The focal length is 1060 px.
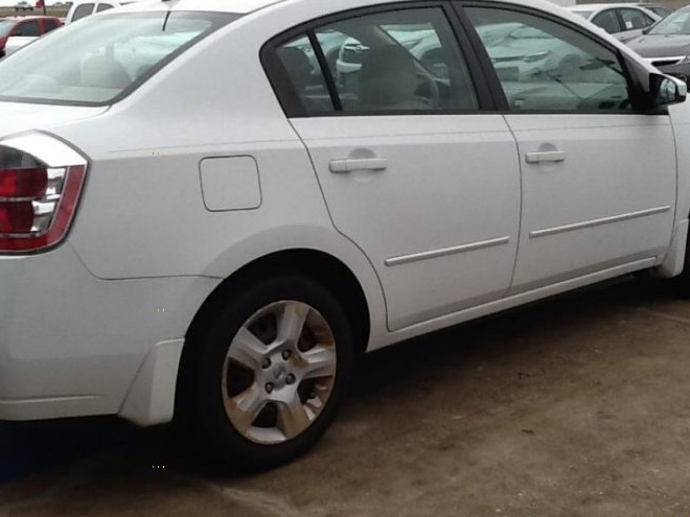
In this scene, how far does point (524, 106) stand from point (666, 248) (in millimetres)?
1199

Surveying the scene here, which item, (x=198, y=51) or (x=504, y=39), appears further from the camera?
(x=504, y=39)

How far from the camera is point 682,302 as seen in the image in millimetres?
5337

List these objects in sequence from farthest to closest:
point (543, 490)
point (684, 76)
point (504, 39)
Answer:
1. point (684, 76)
2. point (504, 39)
3. point (543, 490)

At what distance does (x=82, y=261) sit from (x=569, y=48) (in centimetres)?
246

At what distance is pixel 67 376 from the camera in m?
3.06

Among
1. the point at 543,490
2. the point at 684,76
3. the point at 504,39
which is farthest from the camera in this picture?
the point at 684,76

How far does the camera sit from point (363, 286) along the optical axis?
3.66m

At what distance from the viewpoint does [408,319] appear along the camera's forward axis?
3886 mm

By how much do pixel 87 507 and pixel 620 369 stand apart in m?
2.26

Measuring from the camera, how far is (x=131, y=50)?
3.60 meters

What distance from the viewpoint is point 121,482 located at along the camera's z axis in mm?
3529

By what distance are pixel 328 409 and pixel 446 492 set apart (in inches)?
21.1

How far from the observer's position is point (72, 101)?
340cm

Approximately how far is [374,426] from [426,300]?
51 centimetres

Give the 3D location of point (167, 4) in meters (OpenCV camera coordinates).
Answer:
(-0.67, -0.96, 3.99)

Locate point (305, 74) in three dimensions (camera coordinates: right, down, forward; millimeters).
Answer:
(-134, -629, 3617)

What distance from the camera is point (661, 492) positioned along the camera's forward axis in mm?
3289

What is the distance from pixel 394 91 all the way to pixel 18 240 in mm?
1516

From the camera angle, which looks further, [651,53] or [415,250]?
[651,53]

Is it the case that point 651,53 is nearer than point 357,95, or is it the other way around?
point 357,95

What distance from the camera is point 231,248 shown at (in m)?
3.23

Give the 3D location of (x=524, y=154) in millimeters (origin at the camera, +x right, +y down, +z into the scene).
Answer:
(702, -409, 4126)
